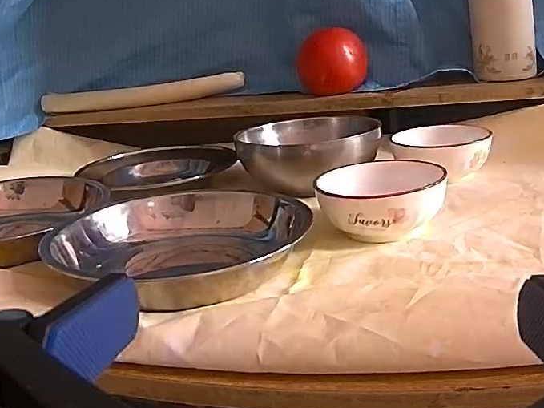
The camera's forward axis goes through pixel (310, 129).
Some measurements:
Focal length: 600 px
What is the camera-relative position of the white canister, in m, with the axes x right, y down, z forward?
[0.173, -0.128, 0.564]

